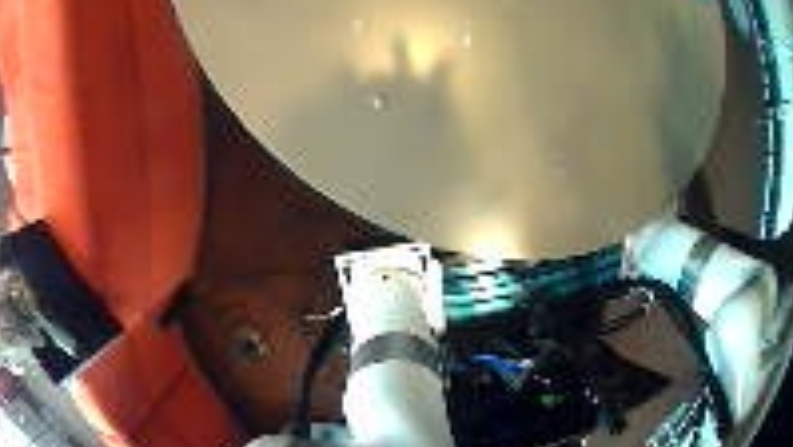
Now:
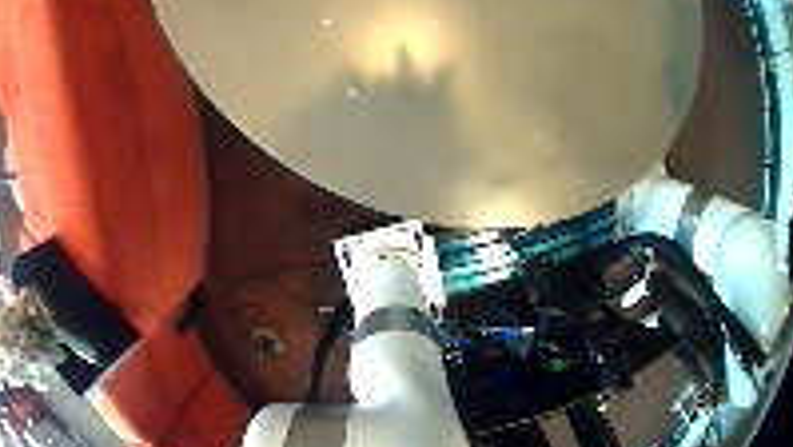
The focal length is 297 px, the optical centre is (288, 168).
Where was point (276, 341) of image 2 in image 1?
[261, 343]
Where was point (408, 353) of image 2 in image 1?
[408, 384]
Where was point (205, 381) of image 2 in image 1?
[183, 377]
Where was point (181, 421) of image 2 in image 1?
[155, 415]
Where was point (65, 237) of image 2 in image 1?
[55, 221]
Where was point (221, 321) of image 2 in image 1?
[205, 319]
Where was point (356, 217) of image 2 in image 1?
[354, 229]
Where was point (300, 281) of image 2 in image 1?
[291, 286]
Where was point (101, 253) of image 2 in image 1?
[90, 241]
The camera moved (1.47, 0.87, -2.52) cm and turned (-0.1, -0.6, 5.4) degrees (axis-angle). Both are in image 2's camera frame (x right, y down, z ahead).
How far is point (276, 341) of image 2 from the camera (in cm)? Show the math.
Same point in image 1: (261, 343)
Lens distortion: too large to triangulate
Depth by eye ≈ 126.7 cm
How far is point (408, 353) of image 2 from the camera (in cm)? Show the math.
Same point in image 1: (408, 384)
Lens distortion: too large to triangulate
Depth by eye ≈ 22.3 cm
